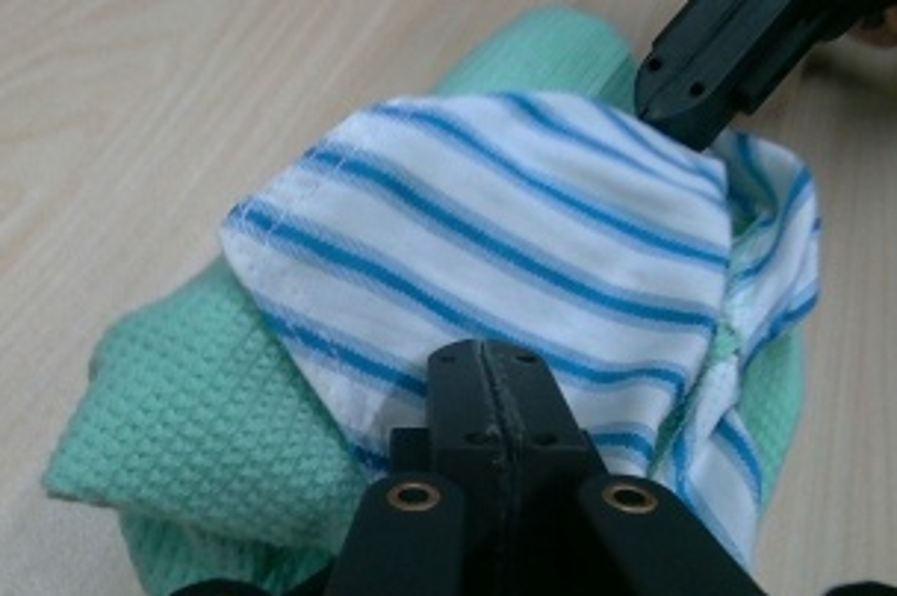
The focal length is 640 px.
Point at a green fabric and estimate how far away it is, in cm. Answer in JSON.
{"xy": [202, 447], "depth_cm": 9.6}
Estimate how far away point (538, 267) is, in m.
0.102
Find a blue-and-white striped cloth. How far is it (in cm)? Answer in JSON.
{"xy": [491, 216], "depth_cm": 10.0}
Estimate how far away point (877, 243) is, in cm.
20.1
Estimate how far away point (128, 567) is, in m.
0.120
